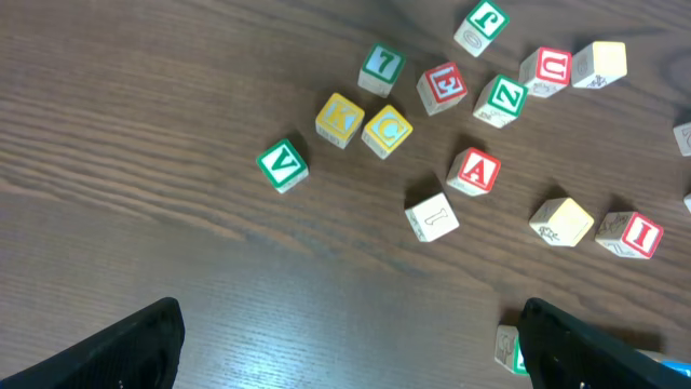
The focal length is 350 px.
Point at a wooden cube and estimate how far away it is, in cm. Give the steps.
Pixel: (629, 236)
Edge pixels: (619, 255), (640, 213)
Size in the image = √((640 - 619)² + (255 - 213)²) = 47 px
True size ≈ 4.0 cm
Depth = focal length × true size / size in the image = 350 × 4.0 / 47 = 29.8 cm
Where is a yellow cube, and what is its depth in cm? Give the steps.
Pixel: (387, 131)
Edge pixels: (373, 119), (399, 145)
Size in the image = √((399 - 373)² + (145 - 119)²) = 37 px
True size ≈ 3.0 cm
Depth = focal length × true size / size in the image = 350 × 3.0 / 37 = 28.4 cm
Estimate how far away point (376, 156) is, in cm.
31.2
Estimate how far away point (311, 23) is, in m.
0.322
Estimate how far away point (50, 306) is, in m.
0.281
